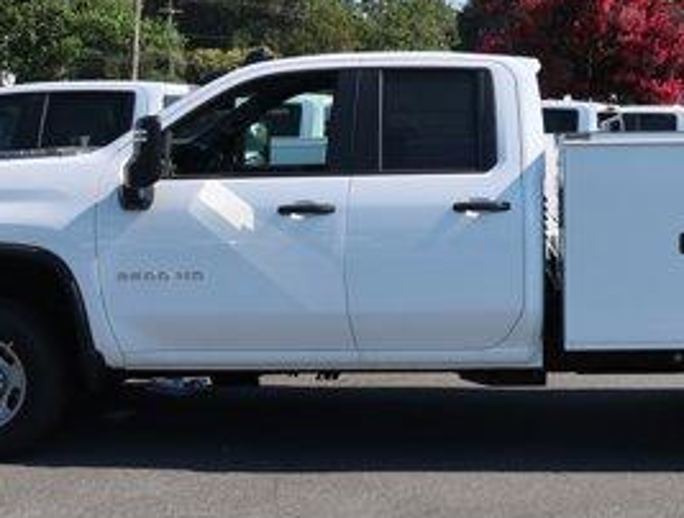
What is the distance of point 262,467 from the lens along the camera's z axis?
23.6 ft

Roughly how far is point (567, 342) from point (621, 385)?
2.66 m

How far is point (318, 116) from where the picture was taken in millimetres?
7129

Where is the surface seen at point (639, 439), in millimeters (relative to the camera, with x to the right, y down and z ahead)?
(1627, 988, 7739)

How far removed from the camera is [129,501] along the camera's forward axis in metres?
6.63

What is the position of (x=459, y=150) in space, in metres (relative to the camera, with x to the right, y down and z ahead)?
(0.58, -0.54, 6.95)

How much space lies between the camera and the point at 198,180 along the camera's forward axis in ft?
23.1

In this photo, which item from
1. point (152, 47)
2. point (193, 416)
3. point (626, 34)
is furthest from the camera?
point (152, 47)

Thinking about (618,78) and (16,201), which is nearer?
(16,201)

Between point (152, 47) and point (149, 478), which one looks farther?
point (152, 47)

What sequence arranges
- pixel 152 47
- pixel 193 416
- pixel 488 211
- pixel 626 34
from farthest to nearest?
pixel 152 47
pixel 626 34
pixel 193 416
pixel 488 211

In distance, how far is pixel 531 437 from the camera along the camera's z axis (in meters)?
7.82

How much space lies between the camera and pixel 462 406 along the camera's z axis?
865 cm

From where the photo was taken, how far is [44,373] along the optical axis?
23.6 ft

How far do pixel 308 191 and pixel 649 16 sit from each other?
20.8 meters

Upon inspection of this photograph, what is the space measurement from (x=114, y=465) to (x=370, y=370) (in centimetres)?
138

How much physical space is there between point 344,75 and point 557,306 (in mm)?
1573

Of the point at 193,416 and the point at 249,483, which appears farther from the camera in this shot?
the point at 193,416

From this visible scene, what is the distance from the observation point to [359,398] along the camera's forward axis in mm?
8863

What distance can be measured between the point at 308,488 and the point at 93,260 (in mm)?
1526

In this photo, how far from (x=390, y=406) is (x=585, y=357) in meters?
1.86

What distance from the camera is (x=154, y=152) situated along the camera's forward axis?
6829mm

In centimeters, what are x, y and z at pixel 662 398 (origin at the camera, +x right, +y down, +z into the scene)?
(202, 88, 890)
